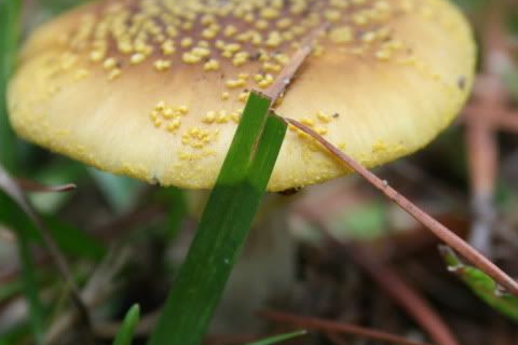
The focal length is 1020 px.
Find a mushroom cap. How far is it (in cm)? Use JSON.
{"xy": [231, 46], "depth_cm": 15.4}
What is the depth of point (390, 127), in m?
0.144
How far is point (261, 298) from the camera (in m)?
0.187
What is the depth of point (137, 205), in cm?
21.4
